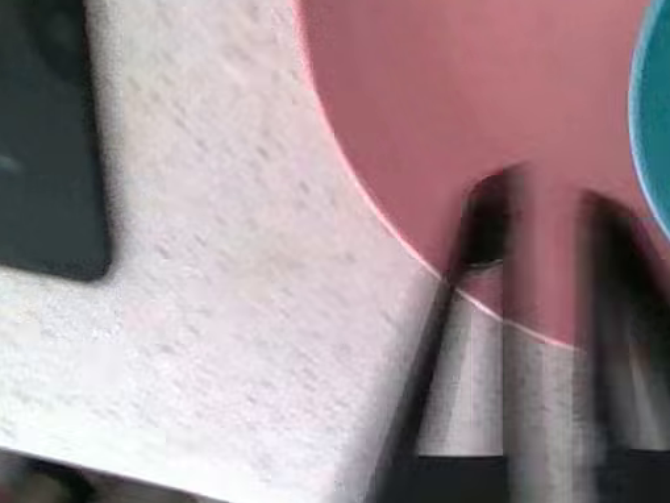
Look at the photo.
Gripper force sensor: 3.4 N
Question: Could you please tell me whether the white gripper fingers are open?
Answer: The gripper fingers are actually black.

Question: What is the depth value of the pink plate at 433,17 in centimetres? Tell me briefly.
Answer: 22.2 centimeters, roughly.

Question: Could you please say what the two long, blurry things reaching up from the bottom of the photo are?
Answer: The gripper's fingers.

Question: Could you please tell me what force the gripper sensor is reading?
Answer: The gripper force sensor is reading 3.4 N.

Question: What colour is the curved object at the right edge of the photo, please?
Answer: The curved object at the right edge is teal.

